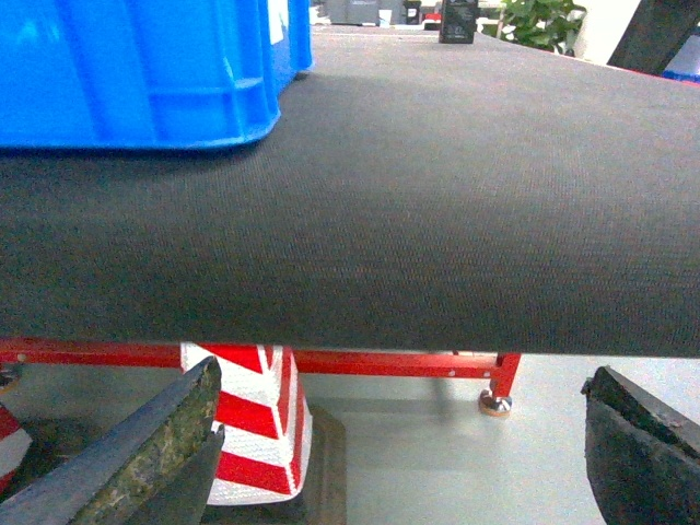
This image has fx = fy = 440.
<question>Distance between pixel x=305, y=200 and pixel x=132, y=216 please
I need it in m.</question>
<answer>The distance is about 0.073 metres.</answer>
<question>Pixel x=357, y=121 and pixel x=403, y=103: which is further from the camera?</question>
<answer>Pixel x=403, y=103 is farther.</answer>
<question>I need to know if pixel x=305, y=200 is closer than 0.095 metres to the camera. Yes or no?</question>
<answer>No.</answer>
<question>Depth-wise, which is further back, pixel x=132, y=216 or pixel x=213, y=387?</question>
<answer>Pixel x=132, y=216, it's more distant.</answer>
<question>What is the depth value of pixel x=193, y=159? I need it in m.</question>
<answer>About 0.217 metres from the camera.</answer>
<question>distance camera pixel x=30, y=225
I need it in m.</question>
<answer>0.184 metres or so.</answer>
<question>distance pixel x=357, y=121 and pixel x=193, y=159
I need it in m.</question>
<answer>The distance is about 0.123 metres.</answer>
